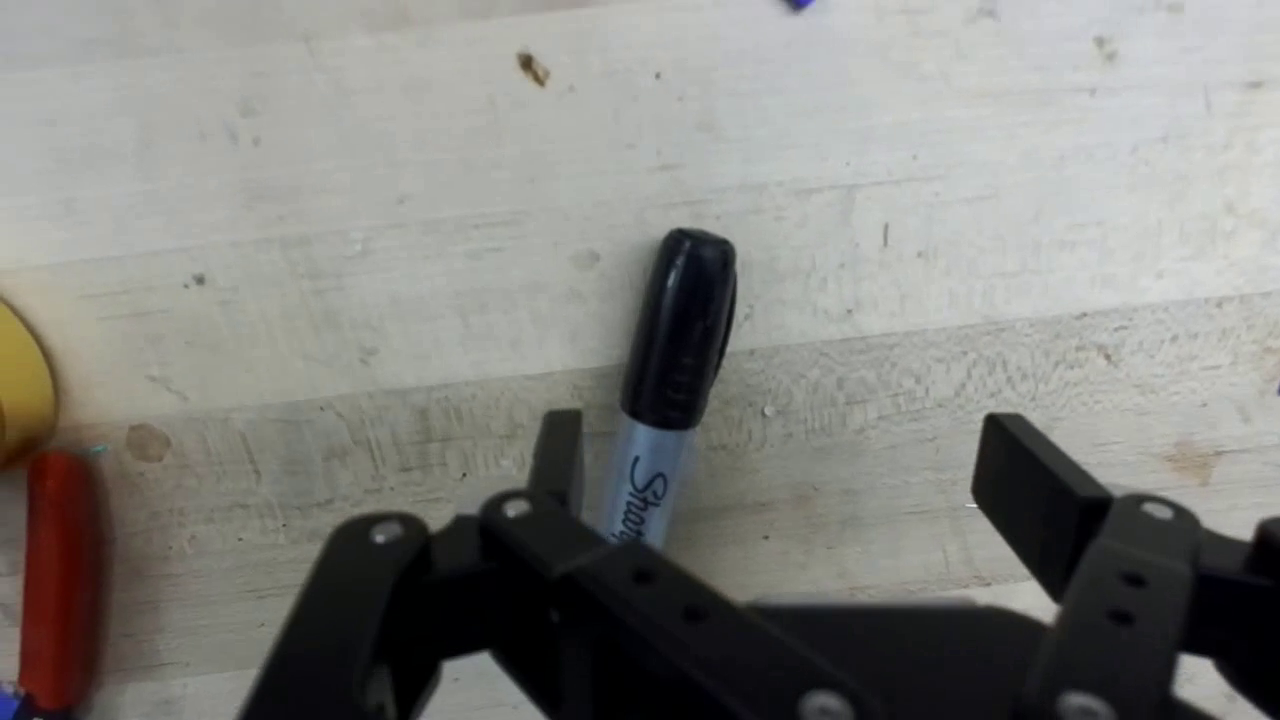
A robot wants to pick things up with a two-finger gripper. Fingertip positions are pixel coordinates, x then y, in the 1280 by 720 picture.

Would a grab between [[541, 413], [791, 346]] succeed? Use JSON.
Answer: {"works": true}

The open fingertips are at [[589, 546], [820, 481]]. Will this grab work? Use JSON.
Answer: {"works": false, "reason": "slips"}

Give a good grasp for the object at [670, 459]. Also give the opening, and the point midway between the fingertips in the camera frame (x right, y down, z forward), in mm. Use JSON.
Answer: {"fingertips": [[583, 360], [741, 393]], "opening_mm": 46, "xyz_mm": [5, 4, 204]}

